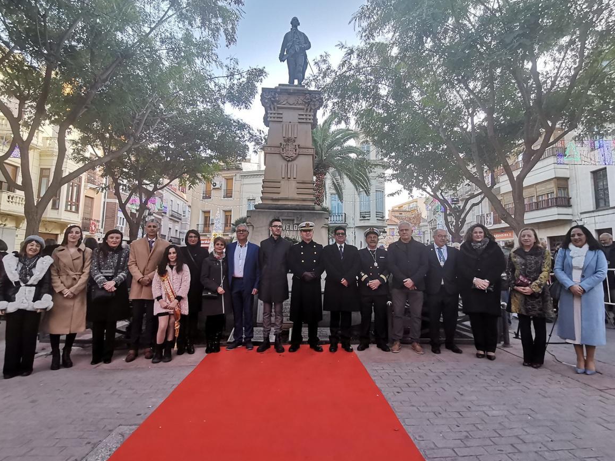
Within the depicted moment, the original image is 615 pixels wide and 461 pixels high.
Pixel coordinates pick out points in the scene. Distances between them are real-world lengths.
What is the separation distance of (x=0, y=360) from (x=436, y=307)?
265 inches

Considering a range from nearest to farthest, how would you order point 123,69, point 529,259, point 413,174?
point 529,259 → point 123,69 → point 413,174

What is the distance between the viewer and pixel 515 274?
505 centimetres

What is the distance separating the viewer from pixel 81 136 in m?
13.7

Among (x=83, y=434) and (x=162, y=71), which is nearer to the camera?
(x=83, y=434)

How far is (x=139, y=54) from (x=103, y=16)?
4.82 feet

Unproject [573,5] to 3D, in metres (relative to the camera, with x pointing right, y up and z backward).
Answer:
(5.67, 4.80, -7.16)

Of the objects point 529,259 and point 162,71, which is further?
point 162,71

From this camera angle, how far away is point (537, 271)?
4871 millimetres

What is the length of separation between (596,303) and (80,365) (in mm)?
7107

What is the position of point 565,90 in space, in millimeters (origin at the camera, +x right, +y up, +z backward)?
(6529, 3556, -8536)

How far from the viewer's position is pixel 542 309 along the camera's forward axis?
4738 millimetres

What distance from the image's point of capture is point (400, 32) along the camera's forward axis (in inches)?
349

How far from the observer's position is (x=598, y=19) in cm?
755

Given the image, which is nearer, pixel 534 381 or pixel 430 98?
pixel 534 381

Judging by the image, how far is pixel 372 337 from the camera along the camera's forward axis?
6037 millimetres

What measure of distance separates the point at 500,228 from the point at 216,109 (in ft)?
86.4

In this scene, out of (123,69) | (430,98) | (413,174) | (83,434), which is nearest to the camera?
(83,434)

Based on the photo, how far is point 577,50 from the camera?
841 cm

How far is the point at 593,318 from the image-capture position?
177 inches

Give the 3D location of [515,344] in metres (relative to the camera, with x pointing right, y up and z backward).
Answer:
(3.73, -2.04, -6.07)

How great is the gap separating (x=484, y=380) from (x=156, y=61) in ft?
32.7

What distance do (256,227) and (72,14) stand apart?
573 centimetres
